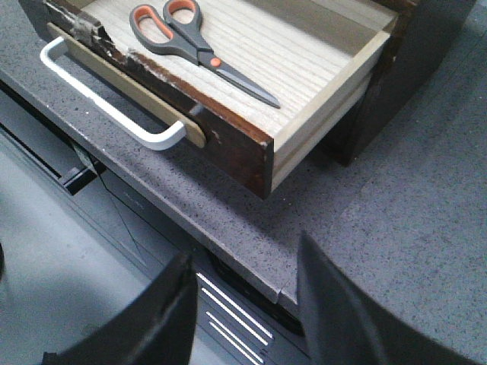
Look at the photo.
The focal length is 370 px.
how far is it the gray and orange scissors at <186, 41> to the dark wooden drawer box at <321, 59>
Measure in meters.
0.137 m
